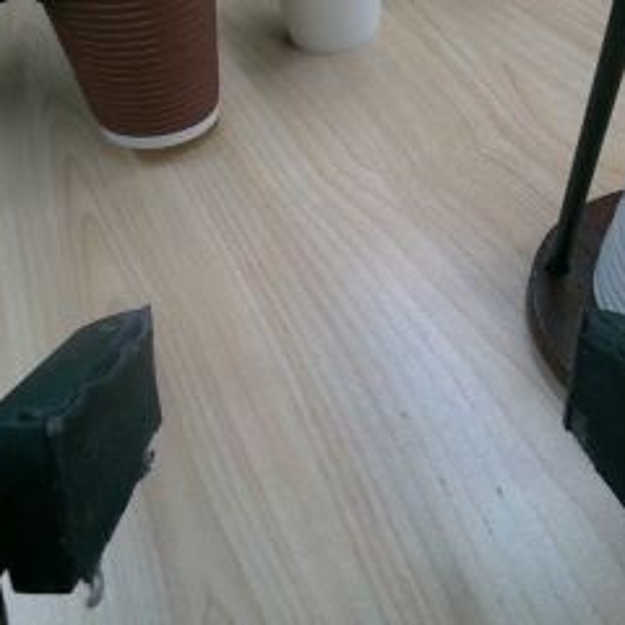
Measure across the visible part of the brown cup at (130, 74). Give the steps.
True span ≈ 6.3 cm
Edge pixels: (76, 74), (217, 74)
Apparent span = 217 − 76 = 141 px
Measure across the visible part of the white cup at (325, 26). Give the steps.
True span ≈ 5.2 cm
Edge pixels: (287, 26), (378, 26)
Apparent span = 378 − 287 = 91 px
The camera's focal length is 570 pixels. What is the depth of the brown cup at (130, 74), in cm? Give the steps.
Depth = focal length × true span ÷ apparent span = 570 × 6.3 ÷ 141 = 25.5 cm
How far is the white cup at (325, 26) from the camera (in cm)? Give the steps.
Depth = focal length × true span ÷ apparent span = 570 × 5.2 ÷ 91 = 32.6 cm
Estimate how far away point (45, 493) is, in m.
0.06
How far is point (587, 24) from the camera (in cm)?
30.1
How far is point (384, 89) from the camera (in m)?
0.29
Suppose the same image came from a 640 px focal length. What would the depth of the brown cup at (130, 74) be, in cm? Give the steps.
Depth = focal length × true span ÷ apparent span = 640 × 6.3 ÷ 141 = 28.6 cm
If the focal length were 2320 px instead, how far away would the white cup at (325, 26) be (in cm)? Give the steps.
Depth = focal length × true span ÷ apparent span = 2320 × 5.2 ÷ 91 = 132.6 cm
